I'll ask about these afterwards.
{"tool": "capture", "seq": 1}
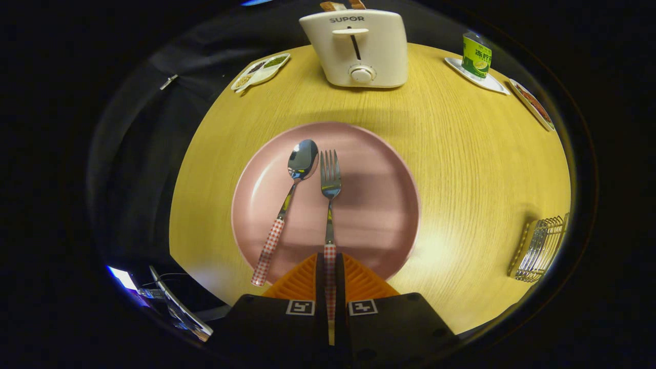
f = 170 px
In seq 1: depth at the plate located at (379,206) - 0.160 m.
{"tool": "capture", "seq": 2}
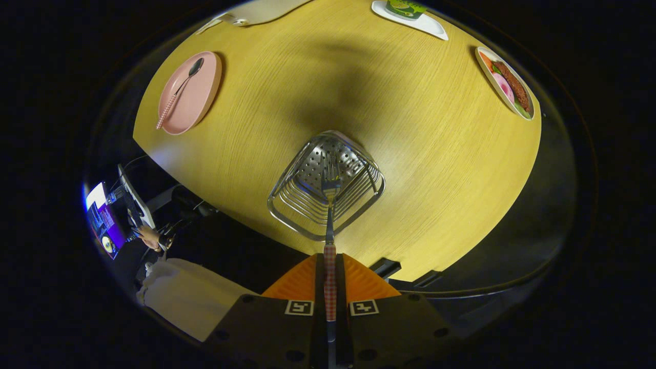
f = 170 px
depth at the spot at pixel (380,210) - 0.252 m.
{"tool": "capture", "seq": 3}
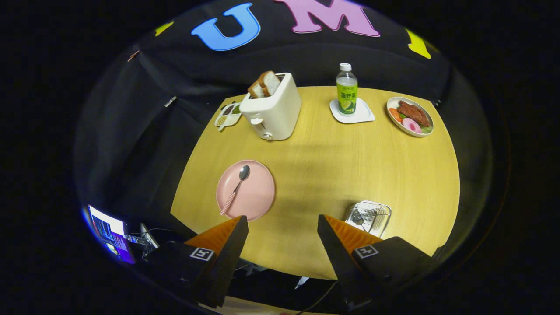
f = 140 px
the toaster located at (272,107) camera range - 0.328 m.
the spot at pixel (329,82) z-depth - 0.559 m.
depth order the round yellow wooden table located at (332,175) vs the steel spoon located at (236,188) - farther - The steel spoon.
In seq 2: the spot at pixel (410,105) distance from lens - 0.174 m.
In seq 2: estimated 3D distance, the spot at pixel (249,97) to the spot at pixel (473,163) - 0.362 m.
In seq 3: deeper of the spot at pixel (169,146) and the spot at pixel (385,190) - The spot at pixel (169,146).
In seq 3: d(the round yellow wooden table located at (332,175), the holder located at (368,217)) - 0.158 m.
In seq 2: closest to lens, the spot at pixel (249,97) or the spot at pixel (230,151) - The spot at pixel (249,97).
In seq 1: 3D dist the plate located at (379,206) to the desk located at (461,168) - 0.113 m.
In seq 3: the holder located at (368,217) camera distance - 0.274 m.
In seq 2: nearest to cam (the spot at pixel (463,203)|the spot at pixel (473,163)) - The spot at pixel (473,163).
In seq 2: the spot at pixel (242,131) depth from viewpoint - 0.212 m.
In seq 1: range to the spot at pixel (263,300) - 0.062 m.
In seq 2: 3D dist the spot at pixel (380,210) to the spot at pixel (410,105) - 0.183 m.
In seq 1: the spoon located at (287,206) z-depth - 0.176 m.
